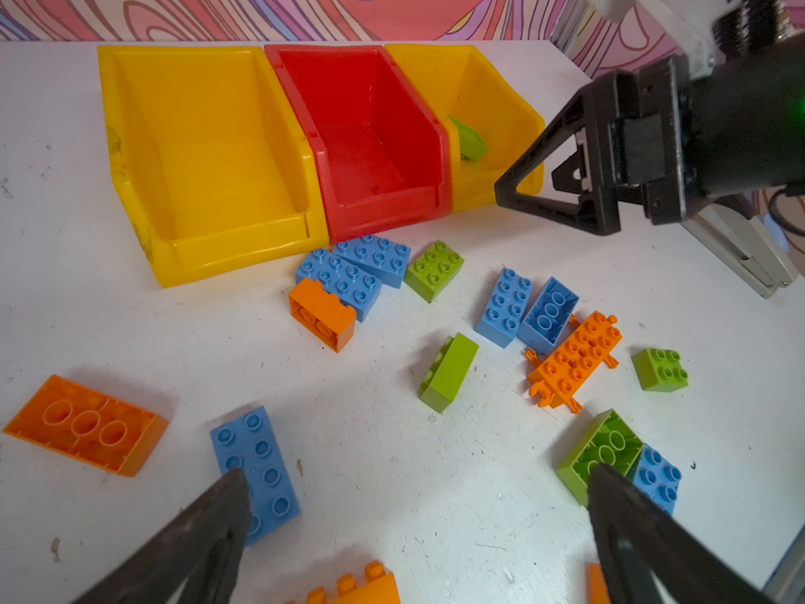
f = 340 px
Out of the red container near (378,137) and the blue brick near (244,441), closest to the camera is the blue brick.
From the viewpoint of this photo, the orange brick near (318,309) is 242 millimeters away.
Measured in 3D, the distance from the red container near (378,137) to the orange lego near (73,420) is 350 millimeters.
